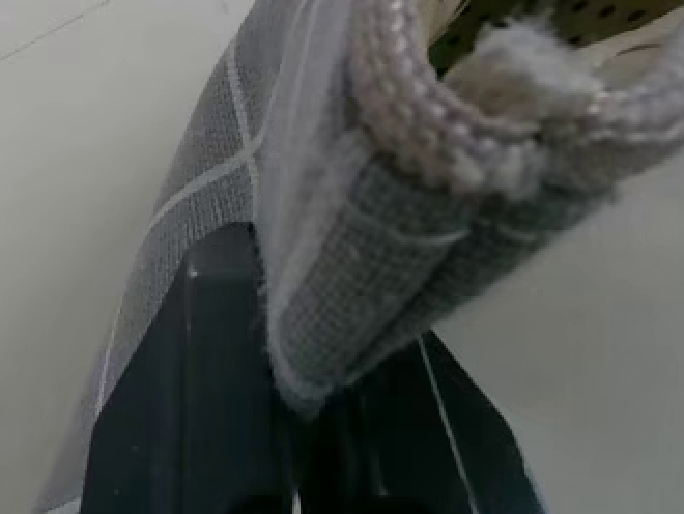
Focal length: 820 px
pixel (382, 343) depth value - 63 mm.
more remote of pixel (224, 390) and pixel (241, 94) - Pixel (241, 94).
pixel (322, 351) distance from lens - 63 mm.
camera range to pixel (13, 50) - 260 mm.
